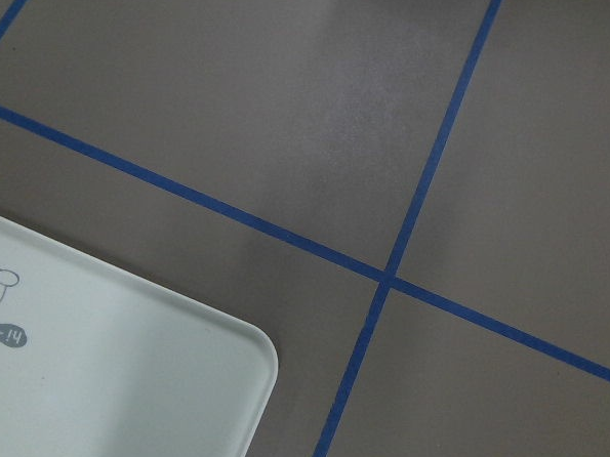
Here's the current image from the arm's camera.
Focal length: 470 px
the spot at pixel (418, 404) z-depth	38.4 cm
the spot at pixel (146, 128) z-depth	41.3 cm
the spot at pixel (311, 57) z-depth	44.0 cm
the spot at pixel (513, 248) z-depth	41.8 cm
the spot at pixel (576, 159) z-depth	44.0 cm
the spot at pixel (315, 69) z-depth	43.8 cm
